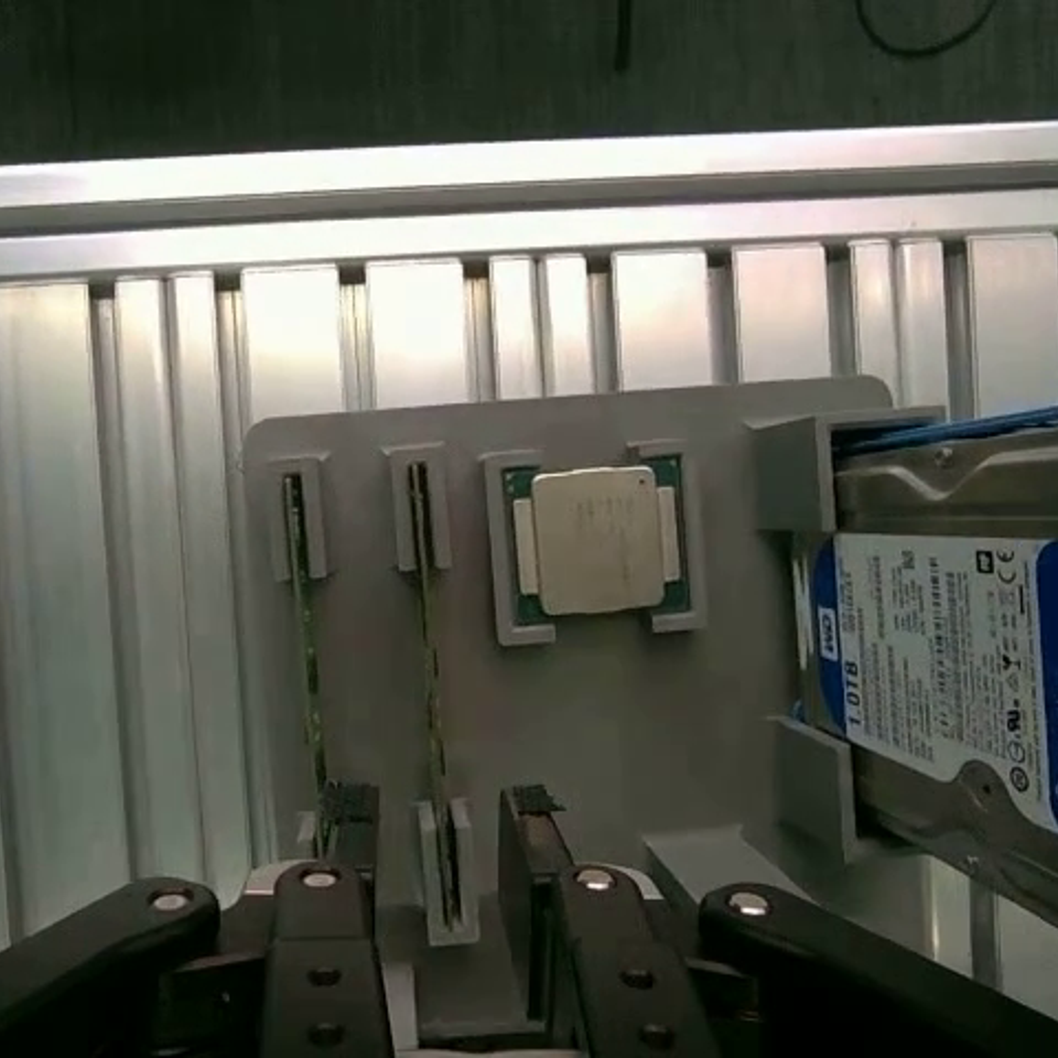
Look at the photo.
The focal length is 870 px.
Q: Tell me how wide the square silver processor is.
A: 3.7 cm
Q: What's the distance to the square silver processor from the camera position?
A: 26.0 cm
